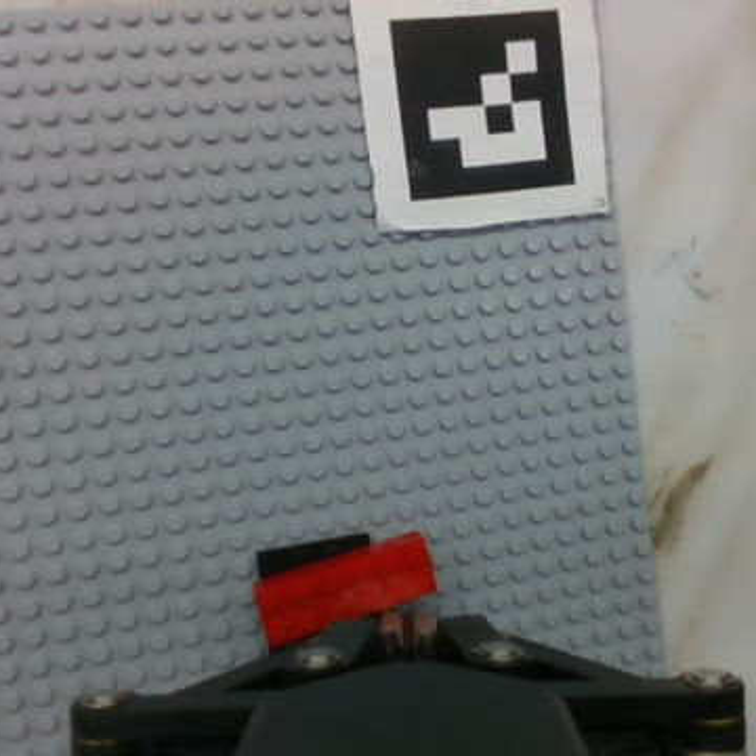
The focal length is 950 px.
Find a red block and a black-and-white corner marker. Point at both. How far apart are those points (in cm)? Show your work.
Red block: at (374, 578), depth: about 26.1 cm
Black-and-white corner marker: at (477, 80), depth: about 27.3 cm
Gap across the image: about 14.3 cm
Depth gap = 27.3 - 26.1 = 1.2 cm
Total distance = sqrt(gap across the image^2 + depth gap^2) = sqrt(14.3^2 + 1.2^2) = 14.4 cm
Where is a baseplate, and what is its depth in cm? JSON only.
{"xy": [118, 376], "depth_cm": 25.6}
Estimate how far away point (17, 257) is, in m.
0.250
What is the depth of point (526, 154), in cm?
27.7
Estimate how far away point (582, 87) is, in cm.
28.0
